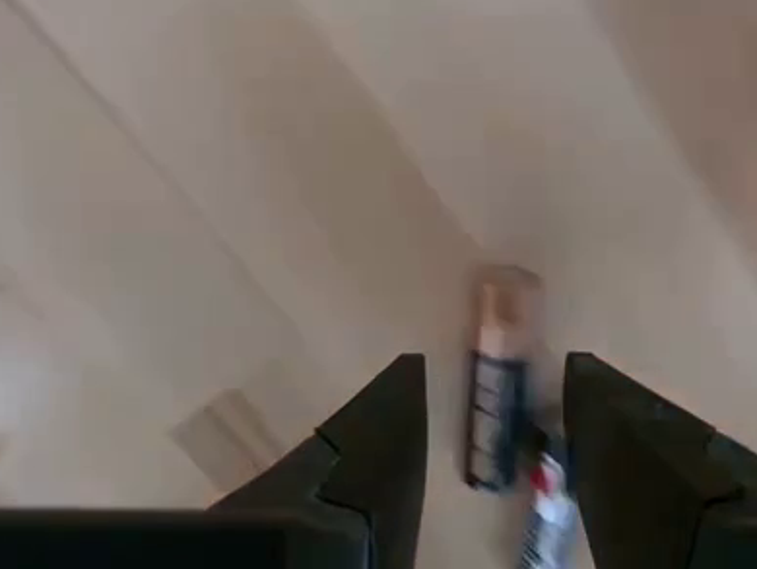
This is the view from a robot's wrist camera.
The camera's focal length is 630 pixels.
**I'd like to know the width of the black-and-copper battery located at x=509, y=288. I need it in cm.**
~1.3 cm.

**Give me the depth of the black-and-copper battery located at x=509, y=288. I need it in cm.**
~13.3 cm.

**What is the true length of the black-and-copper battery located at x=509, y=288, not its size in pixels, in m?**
~0.050 m.

